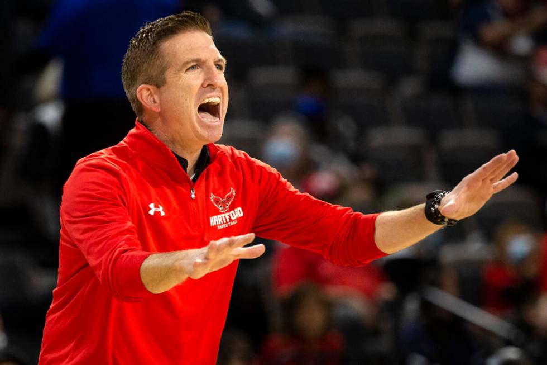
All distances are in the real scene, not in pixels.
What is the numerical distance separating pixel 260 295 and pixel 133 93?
6434 mm

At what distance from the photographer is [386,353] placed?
11125 millimetres

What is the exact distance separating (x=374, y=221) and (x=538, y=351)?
18.0ft

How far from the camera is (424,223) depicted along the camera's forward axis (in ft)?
18.6

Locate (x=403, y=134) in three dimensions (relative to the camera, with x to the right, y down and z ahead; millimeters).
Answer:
(1243, -460, 17000)

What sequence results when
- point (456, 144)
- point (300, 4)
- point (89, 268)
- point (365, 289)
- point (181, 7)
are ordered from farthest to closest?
point (300, 4) → point (456, 144) → point (365, 289) → point (181, 7) → point (89, 268)

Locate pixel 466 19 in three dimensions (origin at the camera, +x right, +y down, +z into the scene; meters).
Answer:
(2.07, -1.75, 19.05)

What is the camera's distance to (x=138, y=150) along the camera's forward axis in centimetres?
543

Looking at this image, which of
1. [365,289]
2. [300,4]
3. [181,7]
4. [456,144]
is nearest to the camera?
[181,7]

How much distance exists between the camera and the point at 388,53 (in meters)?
19.9

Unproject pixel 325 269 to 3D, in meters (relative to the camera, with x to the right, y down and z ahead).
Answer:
(0.37, 0.62, 12.63)

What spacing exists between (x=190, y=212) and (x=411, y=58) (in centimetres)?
1493

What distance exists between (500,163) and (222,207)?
0.88 meters

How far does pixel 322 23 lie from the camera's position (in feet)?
67.9

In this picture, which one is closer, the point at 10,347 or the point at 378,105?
the point at 10,347

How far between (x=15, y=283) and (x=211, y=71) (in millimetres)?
6490

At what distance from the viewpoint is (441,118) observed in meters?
18.5

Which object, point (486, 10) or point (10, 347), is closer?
point (10, 347)

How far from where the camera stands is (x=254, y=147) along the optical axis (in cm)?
1506

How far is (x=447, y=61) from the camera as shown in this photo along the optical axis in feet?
62.2

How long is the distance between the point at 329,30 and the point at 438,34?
4.17 ft

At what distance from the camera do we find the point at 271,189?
596 centimetres

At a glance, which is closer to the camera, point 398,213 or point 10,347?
point 398,213
